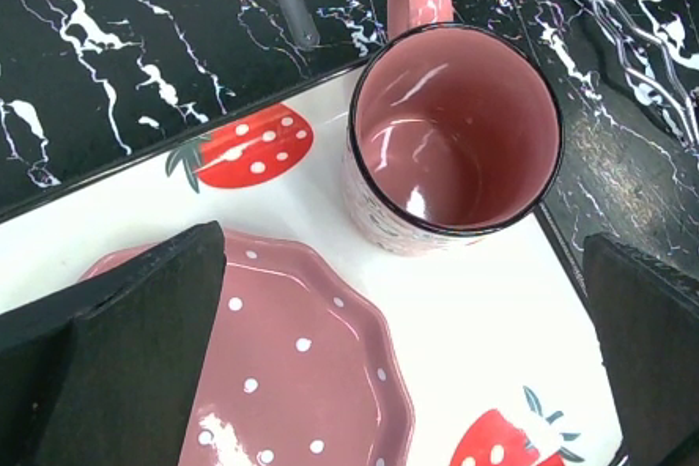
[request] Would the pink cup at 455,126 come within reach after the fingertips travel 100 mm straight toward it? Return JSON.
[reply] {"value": false}
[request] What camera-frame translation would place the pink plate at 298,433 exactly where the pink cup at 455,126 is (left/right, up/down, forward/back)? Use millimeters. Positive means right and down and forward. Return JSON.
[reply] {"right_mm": 81, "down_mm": -156, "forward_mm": 31}
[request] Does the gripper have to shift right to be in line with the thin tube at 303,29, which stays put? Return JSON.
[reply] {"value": false}
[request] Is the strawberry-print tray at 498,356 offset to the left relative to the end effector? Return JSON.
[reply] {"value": false}
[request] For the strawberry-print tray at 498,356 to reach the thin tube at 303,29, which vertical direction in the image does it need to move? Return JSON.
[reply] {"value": "up"}
